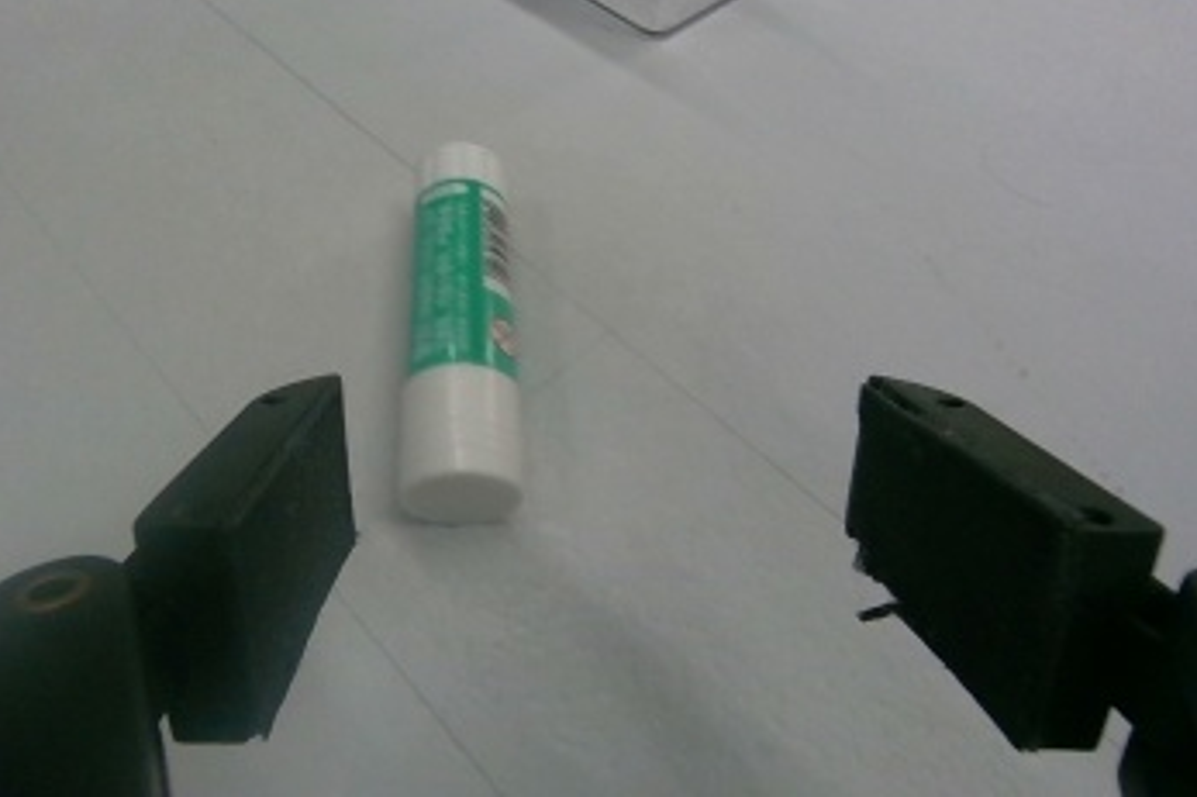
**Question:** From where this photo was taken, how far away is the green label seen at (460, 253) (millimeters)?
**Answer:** ~174 mm

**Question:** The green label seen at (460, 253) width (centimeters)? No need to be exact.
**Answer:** ~2 cm

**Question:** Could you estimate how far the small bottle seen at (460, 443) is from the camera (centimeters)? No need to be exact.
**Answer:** ~15 cm

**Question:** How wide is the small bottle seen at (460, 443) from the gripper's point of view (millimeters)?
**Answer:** ~22 mm

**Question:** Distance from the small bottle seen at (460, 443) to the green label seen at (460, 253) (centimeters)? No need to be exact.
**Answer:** ~5 cm

